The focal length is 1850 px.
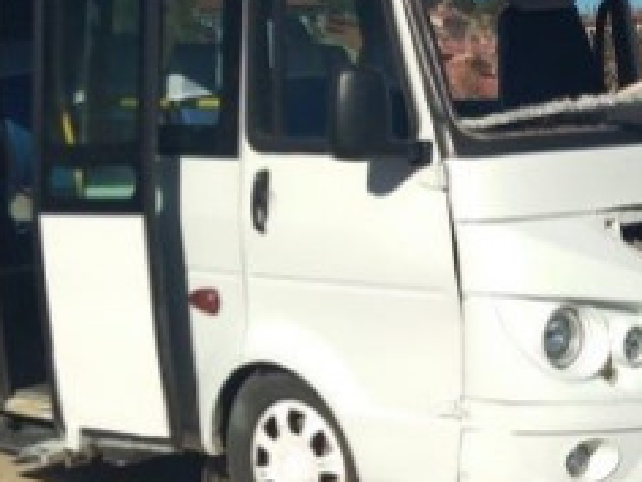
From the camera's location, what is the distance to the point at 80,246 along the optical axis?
7845mm

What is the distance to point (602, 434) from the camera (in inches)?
251

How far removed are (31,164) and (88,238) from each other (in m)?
0.75

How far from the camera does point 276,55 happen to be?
7095 mm

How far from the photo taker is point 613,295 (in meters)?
6.47

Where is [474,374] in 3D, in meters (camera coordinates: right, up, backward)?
(0.53, -0.46, -6.45)

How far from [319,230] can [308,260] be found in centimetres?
13

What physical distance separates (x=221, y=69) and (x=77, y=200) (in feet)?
3.10

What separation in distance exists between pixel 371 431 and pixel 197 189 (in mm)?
1284

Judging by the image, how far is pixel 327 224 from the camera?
6892 millimetres

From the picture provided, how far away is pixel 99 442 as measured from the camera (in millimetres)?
7996

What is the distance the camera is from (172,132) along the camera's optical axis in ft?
24.8

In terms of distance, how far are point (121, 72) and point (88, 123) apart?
28cm

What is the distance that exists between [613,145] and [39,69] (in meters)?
2.53

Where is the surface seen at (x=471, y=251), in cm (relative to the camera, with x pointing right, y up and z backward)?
(52, -4, -645)

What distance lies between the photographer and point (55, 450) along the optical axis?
816 centimetres

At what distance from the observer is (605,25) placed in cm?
824

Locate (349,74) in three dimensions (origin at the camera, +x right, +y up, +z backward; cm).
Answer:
(10, 57, -651)
